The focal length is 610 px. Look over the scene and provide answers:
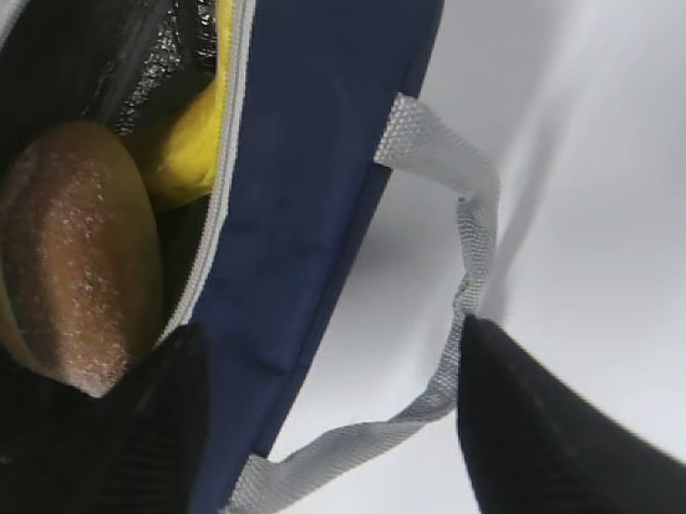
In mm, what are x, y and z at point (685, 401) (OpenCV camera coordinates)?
(142, 60, 260)

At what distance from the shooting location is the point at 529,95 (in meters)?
0.300

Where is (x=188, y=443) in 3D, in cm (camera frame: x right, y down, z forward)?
(-2.6, 3.2, 10.5)

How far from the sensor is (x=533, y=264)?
11.49 inches

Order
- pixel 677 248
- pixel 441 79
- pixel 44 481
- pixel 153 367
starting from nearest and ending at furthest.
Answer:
pixel 44 481
pixel 153 367
pixel 677 248
pixel 441 79

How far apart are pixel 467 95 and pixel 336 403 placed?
177mm

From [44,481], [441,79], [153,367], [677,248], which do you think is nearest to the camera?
[44,481]

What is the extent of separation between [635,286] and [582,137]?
0.073 m

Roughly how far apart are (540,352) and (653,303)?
0.052 meters

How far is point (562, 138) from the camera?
0.292m

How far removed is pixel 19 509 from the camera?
0.208 ft

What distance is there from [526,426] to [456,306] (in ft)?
0.712

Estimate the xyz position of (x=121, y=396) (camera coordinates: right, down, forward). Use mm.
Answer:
(-32, 20, 89)

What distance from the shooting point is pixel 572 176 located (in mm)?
288

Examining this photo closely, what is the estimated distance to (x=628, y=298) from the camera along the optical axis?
0.273 meters

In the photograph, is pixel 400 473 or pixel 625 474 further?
pixel 400 473

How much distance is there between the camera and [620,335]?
10.75 inches

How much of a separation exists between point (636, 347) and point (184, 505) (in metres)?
0.225

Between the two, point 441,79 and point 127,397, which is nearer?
point 127,397

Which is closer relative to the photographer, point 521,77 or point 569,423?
point 569,423

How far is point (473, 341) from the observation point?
10.7cm

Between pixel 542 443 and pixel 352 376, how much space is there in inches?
9.90

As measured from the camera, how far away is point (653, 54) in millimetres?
277
